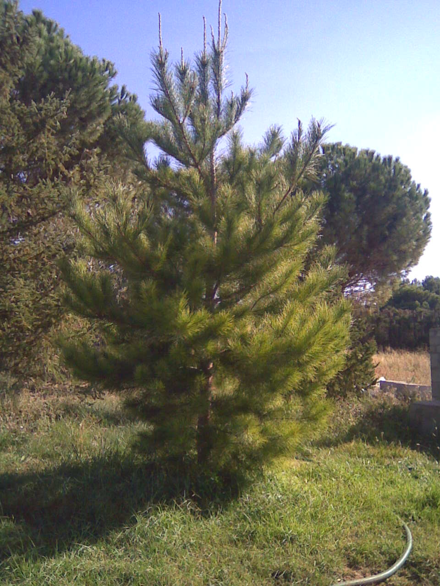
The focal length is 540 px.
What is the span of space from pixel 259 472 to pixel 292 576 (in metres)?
1.20

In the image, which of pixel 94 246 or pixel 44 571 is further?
pixel 94 246

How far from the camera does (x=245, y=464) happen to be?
453 centimetres

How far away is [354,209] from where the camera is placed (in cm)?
1564

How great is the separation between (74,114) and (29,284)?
157 inches

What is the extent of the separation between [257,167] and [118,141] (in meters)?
5.96

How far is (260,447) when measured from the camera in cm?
433

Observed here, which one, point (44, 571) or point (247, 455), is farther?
point (247, 455)

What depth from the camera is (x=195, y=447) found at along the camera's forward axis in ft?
15.2

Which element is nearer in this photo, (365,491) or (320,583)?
(320,583)

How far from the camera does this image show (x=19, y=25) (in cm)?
898

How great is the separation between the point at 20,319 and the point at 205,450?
394cm

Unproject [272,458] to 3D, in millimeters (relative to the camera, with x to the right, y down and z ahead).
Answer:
(422, 1329, 4383)

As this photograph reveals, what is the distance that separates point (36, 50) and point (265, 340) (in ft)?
25.1

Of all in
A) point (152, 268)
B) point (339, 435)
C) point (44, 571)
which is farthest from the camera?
point (339, 435)

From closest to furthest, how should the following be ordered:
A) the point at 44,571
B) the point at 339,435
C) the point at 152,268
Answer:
the point at 44,571
the point at 152,268
the point at 339,435

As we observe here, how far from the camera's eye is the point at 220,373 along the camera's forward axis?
456 centimetres

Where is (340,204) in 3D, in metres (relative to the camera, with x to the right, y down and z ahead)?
(3.39, -2.48, 15.31)

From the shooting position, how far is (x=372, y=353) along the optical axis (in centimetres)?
875

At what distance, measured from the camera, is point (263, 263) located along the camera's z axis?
462cm

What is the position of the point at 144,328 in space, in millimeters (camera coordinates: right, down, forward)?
(-615, 292, 4418)

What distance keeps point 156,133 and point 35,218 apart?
396 cm

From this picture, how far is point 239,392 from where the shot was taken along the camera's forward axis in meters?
4.45
